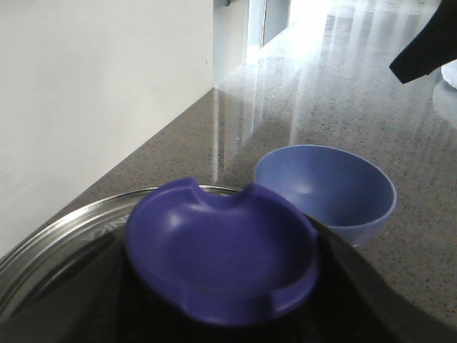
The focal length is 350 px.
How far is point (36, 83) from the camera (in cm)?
35.0
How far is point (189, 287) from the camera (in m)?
0.099
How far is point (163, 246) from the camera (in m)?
0.108
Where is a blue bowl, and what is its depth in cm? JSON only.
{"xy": [232, 259], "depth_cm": 10.9}
